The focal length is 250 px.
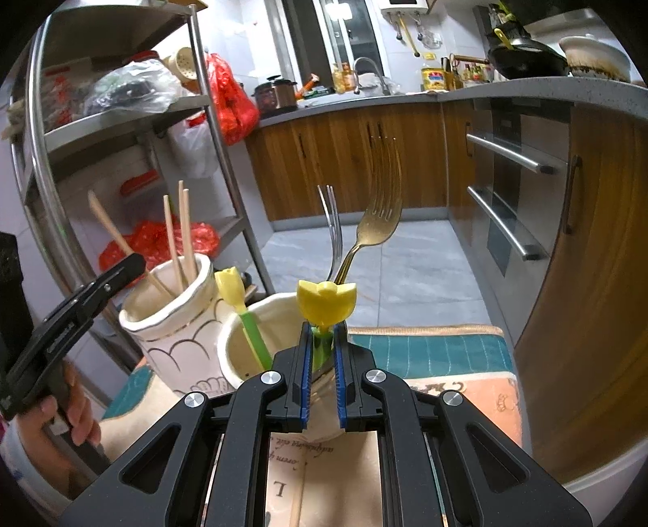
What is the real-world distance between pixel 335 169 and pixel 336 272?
1.39 metres

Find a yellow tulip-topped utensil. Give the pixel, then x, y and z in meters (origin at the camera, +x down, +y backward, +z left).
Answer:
(325, 302), at (0.013, -0.097, 0.000)

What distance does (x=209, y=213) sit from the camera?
1.10m

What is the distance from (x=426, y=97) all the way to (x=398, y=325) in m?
1.16

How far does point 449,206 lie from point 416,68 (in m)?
1.08

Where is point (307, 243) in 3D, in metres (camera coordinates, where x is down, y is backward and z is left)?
(-0.154, -1.541, 0.107)

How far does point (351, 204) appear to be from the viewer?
1.52 m

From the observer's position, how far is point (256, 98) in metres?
1.30

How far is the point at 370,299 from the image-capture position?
103.8 centimetres

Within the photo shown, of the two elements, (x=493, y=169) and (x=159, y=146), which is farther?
(x=159, y=146)

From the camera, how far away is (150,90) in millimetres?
340

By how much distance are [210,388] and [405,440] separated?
0.14 metres

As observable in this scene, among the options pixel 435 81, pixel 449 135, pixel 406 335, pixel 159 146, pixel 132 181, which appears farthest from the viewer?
pixel 435 81

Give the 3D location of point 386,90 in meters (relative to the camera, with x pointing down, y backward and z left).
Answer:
(-1.236, -1.372, -0.432)

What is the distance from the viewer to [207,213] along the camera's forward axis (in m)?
1.09

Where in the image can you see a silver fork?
(332, 219)

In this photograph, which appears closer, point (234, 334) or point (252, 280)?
point (234, 334)

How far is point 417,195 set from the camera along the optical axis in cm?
138.9

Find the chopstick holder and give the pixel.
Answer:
(162,308)

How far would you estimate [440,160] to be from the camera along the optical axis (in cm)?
122.5

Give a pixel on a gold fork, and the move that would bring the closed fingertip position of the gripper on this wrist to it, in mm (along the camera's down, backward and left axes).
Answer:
(375, 219), offset (-63, -6, -27)
